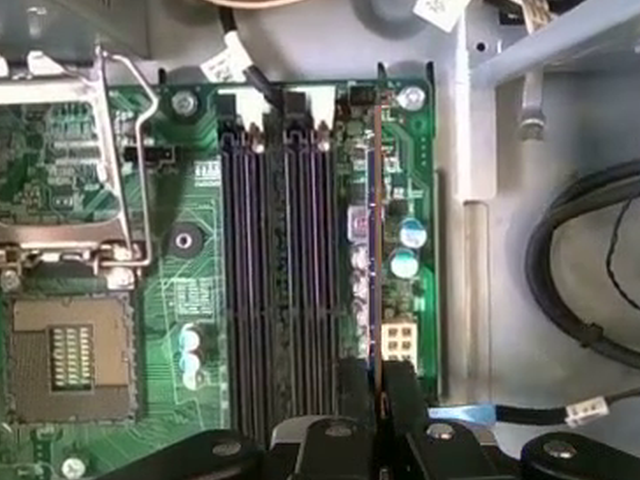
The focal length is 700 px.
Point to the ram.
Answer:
(373, 210)

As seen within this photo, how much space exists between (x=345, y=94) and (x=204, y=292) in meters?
0.078

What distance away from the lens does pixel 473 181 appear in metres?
0.226

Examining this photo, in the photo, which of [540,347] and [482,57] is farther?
[540,347]

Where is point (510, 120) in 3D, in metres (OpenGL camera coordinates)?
(0.065, 0.041, -0.234)

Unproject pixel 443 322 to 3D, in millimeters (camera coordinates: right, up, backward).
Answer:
(42, -28, -237)

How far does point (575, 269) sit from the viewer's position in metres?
0.241

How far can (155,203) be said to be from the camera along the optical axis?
220 mm

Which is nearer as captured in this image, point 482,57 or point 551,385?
point 482,57

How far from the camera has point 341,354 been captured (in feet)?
0.729

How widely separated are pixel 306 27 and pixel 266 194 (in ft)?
0.190

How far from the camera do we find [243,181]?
0.708ft

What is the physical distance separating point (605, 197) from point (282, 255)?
0.350ft

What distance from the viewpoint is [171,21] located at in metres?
0.224

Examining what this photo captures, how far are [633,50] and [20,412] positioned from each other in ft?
0.697

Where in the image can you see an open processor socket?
[71, 350]

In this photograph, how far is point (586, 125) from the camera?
0.234 m

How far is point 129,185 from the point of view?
0.712 ft
